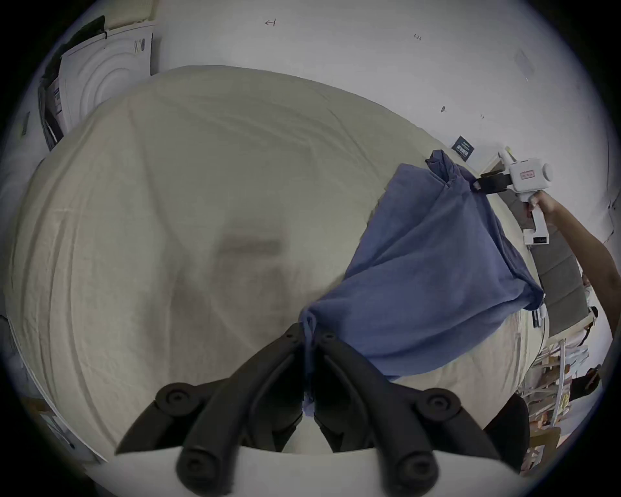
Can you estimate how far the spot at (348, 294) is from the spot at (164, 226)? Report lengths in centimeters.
About 15.3 cm.
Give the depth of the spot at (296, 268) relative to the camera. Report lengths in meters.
About 0.134 m.
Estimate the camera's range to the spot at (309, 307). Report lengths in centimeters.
About 12.0 cm.
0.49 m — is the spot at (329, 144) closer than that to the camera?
Yes.
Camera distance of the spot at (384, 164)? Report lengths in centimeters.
About 26.2 cm.
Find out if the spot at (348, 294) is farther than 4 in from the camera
Yes.
